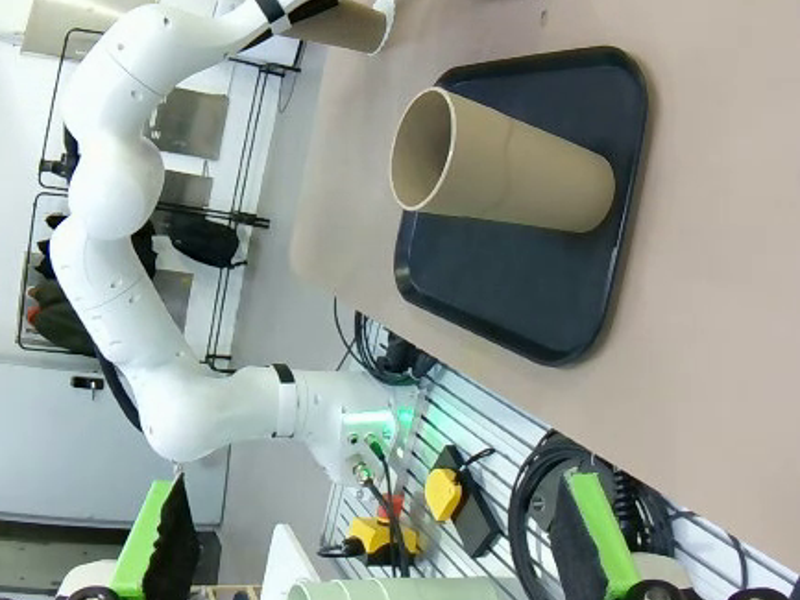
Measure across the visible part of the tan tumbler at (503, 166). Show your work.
Actual size ~ 7.3 cm
Opposite edges: (496, 220), (510, 118)
Size in the image = sqrt((510 - 496)**2 + (220 - 118)**2) = 103 px
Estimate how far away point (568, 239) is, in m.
0.533
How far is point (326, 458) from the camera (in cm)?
101.3
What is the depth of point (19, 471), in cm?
402.1
